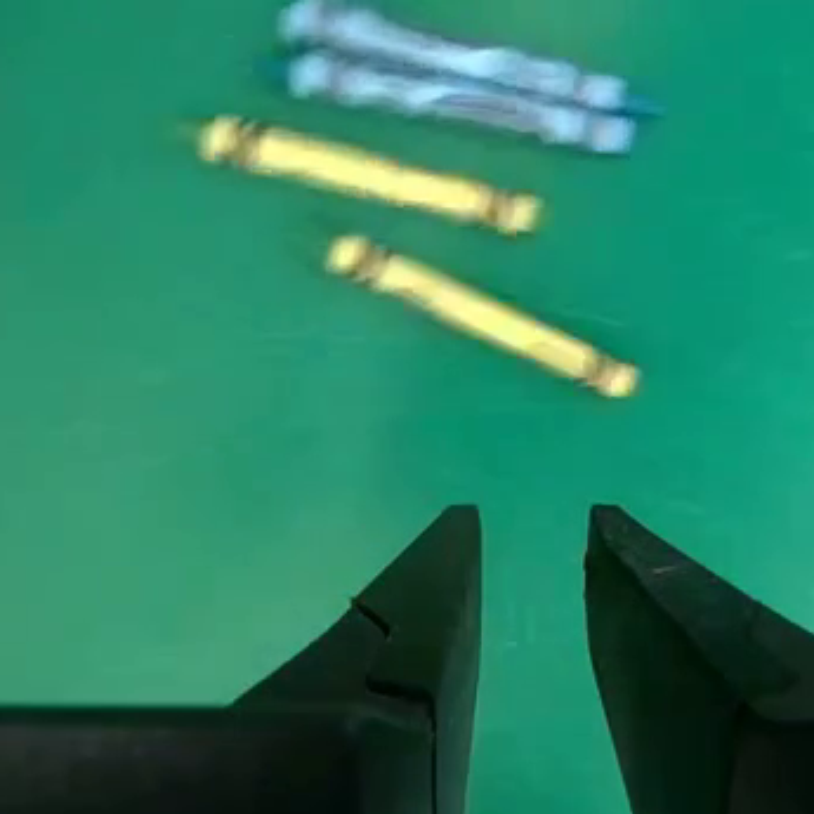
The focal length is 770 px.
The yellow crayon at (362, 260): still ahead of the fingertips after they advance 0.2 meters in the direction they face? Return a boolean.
false

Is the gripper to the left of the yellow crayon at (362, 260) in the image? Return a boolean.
false

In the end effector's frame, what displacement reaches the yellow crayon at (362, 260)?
left by 0.037 meters, up by 0.027 meters and forward by 0.090 meters

